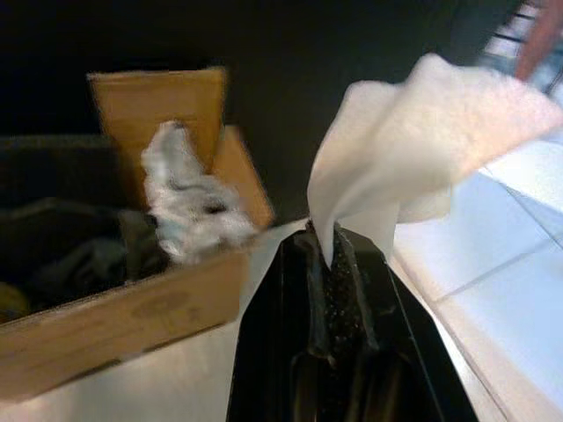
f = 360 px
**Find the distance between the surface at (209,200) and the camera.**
Roughly 39.2 centimeters

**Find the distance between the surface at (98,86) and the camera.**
Roughly 38.7 centimeters

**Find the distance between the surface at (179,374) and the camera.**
Roughly 65.7 centimeters

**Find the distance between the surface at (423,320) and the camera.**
Roughly 6.6 centimeters

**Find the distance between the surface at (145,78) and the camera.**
Roughly 39.9 centimeters

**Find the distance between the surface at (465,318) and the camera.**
Roughly 81.4 centimeters

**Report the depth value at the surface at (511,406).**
Roughly 72.6 centimeters

